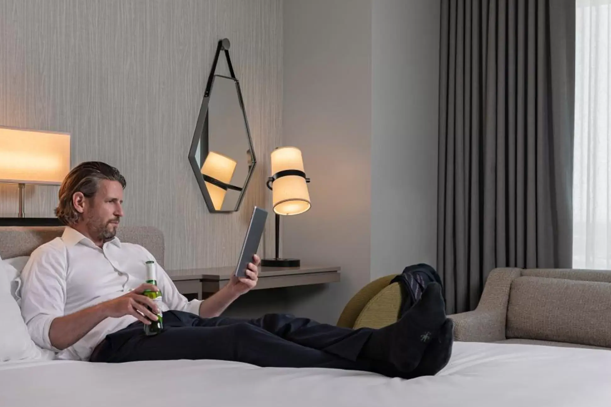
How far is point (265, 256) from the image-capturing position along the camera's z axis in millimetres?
4905

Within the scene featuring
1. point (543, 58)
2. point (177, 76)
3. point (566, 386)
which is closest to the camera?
point (566, 386)

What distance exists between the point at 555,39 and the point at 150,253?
9.49 ft

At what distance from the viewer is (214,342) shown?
7.94 ft

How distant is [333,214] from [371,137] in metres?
0.50

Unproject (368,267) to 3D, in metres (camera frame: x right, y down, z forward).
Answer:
(0.35, 0.36, 4.74)

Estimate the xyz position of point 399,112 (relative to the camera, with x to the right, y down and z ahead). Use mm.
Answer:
(561, -541, 5049)

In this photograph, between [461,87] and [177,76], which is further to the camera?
[461,87]

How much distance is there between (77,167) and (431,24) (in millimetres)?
3014

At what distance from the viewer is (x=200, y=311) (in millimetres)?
3111

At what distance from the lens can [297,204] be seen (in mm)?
4449

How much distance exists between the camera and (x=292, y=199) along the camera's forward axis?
4.43 metres

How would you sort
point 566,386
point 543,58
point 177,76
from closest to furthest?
point 566,386
point 177,76
point 543,58

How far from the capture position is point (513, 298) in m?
4.71

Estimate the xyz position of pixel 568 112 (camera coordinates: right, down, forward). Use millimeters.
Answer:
(1544, -532, 4994)

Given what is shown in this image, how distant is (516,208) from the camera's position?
5129mm

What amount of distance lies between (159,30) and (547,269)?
2.53 meters

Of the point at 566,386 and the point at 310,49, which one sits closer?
the point at 566,386

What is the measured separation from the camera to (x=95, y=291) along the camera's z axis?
2.88 metres

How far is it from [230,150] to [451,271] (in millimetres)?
1662

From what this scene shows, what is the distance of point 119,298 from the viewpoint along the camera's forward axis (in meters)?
2.54

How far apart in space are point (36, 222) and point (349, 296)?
2063 millimetres

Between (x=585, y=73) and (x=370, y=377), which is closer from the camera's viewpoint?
(x=370, y=377)
